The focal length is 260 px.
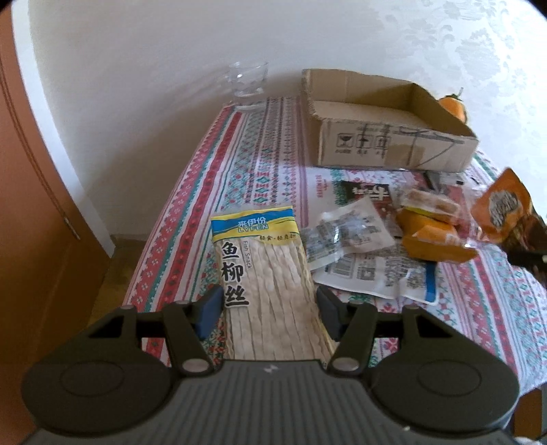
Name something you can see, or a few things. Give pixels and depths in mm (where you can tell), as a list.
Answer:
- wooden door (30, 240)
- clear glass bowl (248, 82)
- fish snack packet (264, 264): 164 mm

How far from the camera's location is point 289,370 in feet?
0.191

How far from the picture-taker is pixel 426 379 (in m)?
0.047

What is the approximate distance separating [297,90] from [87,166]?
2.204ft

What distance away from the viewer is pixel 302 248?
0.171 m

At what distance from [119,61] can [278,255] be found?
0.606 metres

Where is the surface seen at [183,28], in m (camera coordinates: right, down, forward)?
(-0.183, -0.419, 0.384)

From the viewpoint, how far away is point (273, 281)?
0.155 m

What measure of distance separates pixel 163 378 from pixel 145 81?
62.7cm

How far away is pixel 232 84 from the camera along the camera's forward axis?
0.433 meters

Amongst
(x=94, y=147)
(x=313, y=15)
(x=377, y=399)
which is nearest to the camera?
(x=377, y=399)

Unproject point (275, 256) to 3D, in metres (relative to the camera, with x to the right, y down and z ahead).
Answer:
(0.003, 0.017, 0.168)

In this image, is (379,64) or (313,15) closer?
(313,15)

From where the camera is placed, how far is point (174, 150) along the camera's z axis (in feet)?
2.008

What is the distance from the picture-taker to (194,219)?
26.8 cm

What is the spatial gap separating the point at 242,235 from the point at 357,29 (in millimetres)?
488

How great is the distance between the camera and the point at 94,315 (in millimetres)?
713

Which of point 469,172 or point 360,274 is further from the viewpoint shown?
point 469,172
